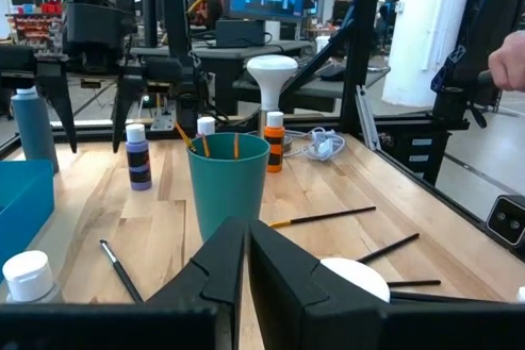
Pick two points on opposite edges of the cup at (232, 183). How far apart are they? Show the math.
True size ~ 7.5 cm
Opposite edges: (193, 190), (264, 179)
Apparent size = sqrt((264 - 193)**2 + (190 - 179)**2) = 72 px
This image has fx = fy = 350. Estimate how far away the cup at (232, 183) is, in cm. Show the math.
Depth = focal length * true size / apparent size = 350 * 7.5 / 72 = 36.5 cm
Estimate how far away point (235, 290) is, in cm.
6.6
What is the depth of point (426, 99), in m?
3.44
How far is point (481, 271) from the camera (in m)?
0.36
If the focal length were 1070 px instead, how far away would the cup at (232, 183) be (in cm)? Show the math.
Depth = focal length * true size / apparent size = 1070 * 7.5 / 72 = 111.5 cm
